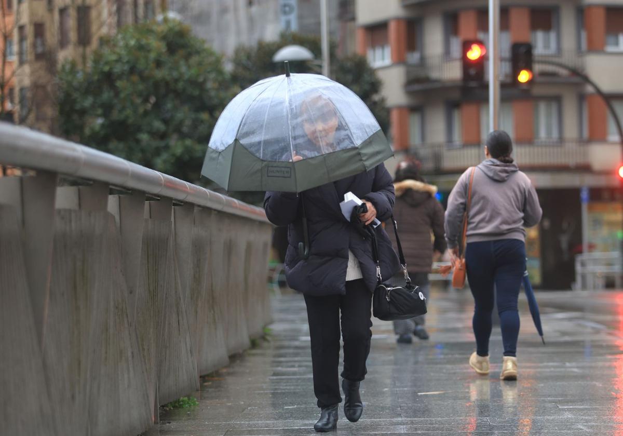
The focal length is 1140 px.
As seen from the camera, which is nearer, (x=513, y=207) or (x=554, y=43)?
(x=513, y=207)

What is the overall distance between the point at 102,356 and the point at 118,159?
917 millimetres

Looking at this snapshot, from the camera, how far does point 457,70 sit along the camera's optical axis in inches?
1588

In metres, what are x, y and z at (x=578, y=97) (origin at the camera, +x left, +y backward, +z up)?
(-9.49, -40.69, 4.30)

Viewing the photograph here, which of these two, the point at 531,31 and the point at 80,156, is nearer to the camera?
the point at 80,156

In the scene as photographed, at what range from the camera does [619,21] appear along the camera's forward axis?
40688mm

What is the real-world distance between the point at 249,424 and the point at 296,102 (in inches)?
73.3

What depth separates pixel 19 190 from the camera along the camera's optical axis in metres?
4.33

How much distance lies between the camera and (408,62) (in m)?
41.6

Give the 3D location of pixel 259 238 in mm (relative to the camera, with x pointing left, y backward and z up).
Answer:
(580, -12711, -228)

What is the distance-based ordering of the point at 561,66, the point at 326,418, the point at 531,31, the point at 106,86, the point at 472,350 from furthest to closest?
the point at 531,31
the point at 106,86
the point at 561,66
the point at 472,350
the point at 326,418

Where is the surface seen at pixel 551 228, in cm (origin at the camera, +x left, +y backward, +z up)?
(-846, -4038, -36)

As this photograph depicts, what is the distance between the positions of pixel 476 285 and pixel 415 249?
362 centimetres

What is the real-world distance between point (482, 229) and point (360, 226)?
8.23 ft

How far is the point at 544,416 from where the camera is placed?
6.65 m

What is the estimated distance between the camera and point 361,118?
6.41m

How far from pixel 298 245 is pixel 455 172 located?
34459mm

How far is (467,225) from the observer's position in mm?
8789

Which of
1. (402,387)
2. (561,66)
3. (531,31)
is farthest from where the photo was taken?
(531,31)

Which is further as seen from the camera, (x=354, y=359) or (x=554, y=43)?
(x=554, y=43)

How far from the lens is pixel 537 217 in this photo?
8750 millimetres

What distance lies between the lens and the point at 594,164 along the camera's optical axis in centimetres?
4009

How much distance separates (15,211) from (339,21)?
1716 inches
